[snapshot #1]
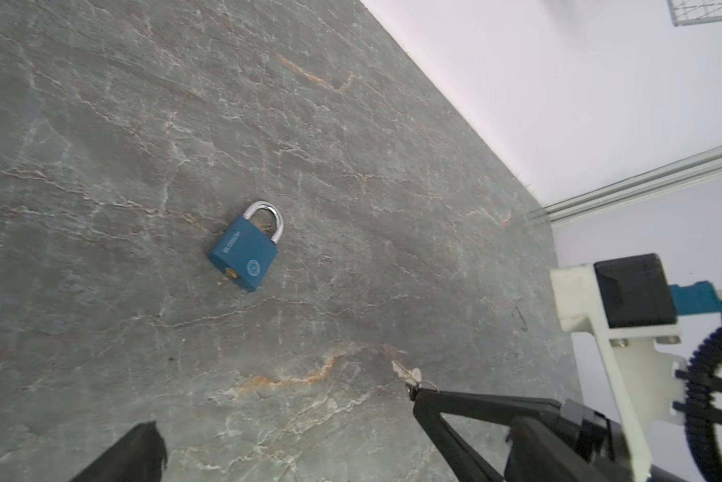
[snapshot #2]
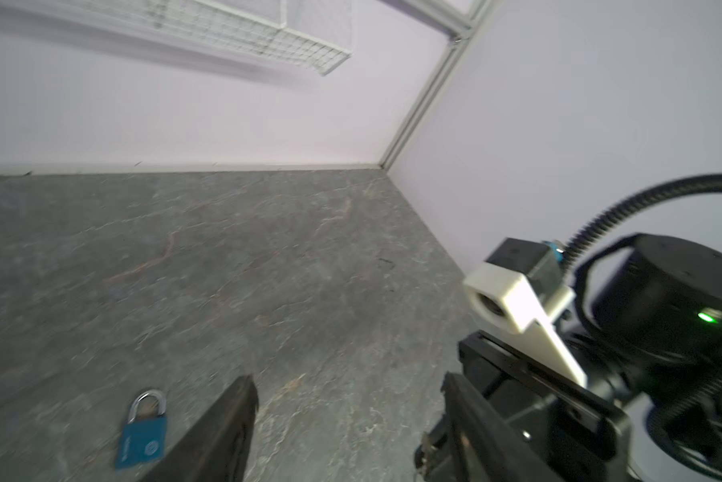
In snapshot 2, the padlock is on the left.
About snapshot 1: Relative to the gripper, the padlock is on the left.
